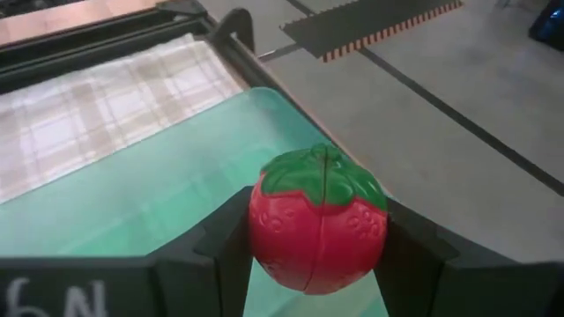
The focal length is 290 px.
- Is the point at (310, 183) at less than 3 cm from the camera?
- no
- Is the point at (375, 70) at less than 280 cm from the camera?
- yes
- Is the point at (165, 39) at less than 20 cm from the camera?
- no
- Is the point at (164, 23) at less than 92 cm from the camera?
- yes
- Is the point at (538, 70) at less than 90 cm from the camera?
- no
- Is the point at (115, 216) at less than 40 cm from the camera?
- yes
